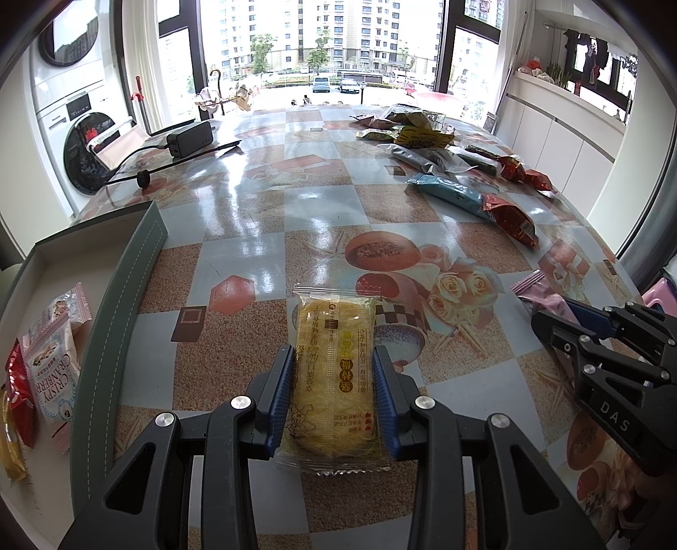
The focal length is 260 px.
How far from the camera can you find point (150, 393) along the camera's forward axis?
103mm

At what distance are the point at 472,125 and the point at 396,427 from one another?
0.628m

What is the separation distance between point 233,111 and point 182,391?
1663 millimetres

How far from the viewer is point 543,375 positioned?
110 millimetres

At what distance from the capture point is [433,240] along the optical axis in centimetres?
17.7

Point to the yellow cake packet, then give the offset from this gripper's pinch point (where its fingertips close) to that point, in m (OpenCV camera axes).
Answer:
[334,377], offset (0.001, 0.001, -0.029)

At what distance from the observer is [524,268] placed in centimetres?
16.2

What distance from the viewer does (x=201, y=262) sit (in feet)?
0.526

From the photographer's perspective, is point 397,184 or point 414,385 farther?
point 397,184

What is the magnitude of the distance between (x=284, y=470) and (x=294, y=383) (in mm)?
39

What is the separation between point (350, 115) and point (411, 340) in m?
0.425

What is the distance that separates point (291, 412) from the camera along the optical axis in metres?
0.095

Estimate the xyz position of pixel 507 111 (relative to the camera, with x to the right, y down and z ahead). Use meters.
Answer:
(1.228, -1.244, 1.188)

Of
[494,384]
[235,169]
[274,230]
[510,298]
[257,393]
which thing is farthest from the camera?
[235,169]

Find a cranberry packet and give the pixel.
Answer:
[51,381]

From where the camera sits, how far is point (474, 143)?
1.142 ft

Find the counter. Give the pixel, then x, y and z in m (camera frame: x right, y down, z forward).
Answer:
(262, 220), at (-0.053, -0.051, 0.187)

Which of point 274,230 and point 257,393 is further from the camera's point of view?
point 274,230

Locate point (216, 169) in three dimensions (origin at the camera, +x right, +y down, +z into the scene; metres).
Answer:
(-0.132, -0.134, 0.250)

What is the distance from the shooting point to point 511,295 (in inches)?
5.78
